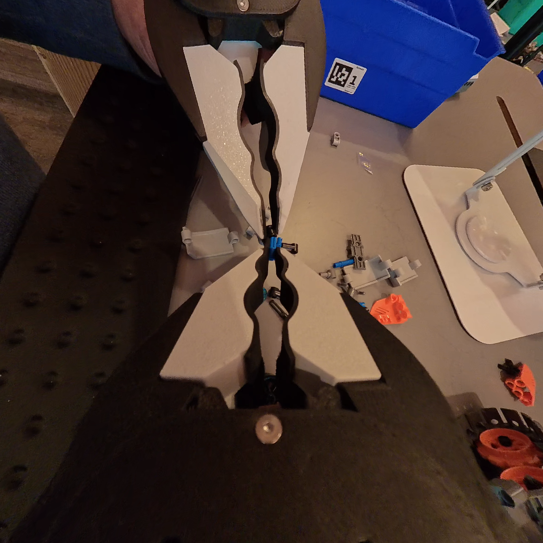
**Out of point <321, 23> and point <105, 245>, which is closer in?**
point <321, 23>

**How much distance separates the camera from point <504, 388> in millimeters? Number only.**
223

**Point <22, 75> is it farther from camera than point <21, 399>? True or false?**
True

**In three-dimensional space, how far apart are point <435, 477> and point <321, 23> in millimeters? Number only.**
190

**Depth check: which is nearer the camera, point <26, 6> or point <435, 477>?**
point <435, 477>

